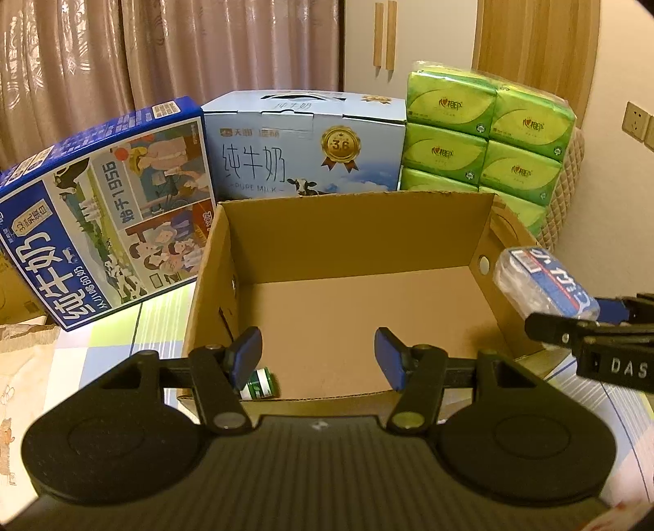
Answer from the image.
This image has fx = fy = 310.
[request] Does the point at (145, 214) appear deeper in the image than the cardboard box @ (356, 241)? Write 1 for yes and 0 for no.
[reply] 0
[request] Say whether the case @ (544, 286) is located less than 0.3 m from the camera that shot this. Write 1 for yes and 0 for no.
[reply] 1
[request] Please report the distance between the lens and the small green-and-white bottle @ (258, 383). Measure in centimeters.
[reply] 27.0 cm
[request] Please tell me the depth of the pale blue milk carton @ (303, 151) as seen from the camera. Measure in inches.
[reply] 13.6 in
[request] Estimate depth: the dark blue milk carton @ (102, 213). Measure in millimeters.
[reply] 262 mm
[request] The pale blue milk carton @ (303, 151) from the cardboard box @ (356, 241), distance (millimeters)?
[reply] 124 mm
